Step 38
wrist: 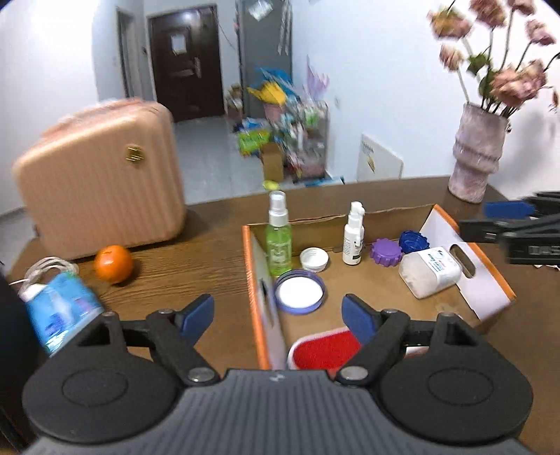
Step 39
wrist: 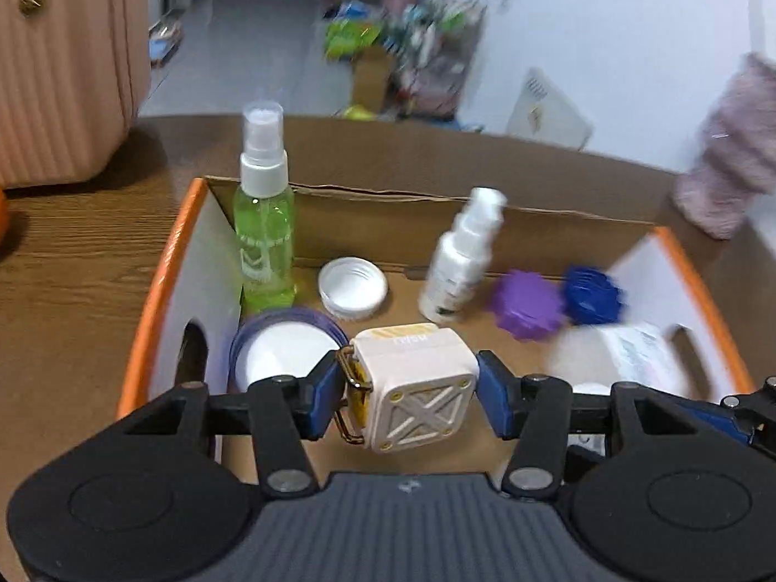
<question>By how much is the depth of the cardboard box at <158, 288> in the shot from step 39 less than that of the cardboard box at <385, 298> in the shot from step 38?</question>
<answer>17.9 centimeters</answer>
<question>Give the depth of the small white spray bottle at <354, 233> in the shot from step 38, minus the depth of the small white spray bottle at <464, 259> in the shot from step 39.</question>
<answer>12.7 centimeters</answer>
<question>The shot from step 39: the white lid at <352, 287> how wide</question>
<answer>4.3 centimeters</answer>
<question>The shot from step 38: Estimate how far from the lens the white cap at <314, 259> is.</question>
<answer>37.7 centimeters</answer>
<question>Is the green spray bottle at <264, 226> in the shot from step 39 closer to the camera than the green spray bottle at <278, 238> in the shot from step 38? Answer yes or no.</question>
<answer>yes</answer>
